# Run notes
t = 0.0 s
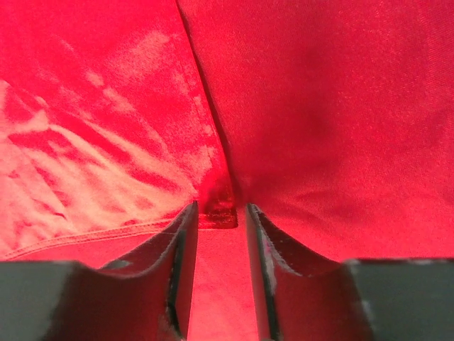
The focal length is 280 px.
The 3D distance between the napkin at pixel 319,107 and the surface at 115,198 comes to 13.6 cm.
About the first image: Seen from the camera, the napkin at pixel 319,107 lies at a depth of 12.1 cm.
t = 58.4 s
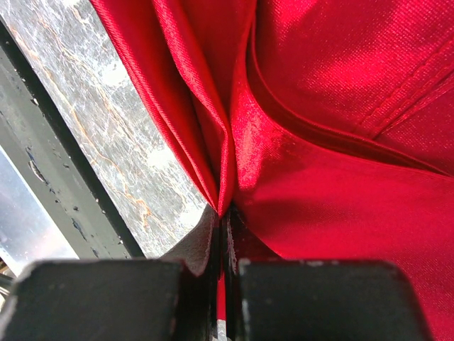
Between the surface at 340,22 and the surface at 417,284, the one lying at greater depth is the surface at 417,284.
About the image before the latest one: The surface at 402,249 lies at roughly 13.6 cm from the camera.
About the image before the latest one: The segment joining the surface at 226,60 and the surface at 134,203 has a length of 10.6 cm.
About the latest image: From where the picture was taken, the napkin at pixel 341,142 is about 9.7 cm away.
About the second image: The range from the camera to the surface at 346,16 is 8.2 cm.
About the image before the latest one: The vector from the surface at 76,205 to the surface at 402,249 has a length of 20.3 cm.
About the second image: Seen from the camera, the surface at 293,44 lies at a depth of 9.3 cm.
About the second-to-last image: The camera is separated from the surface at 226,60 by 12.5 cm.
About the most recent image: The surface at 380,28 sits 8.0 cm from the camera.
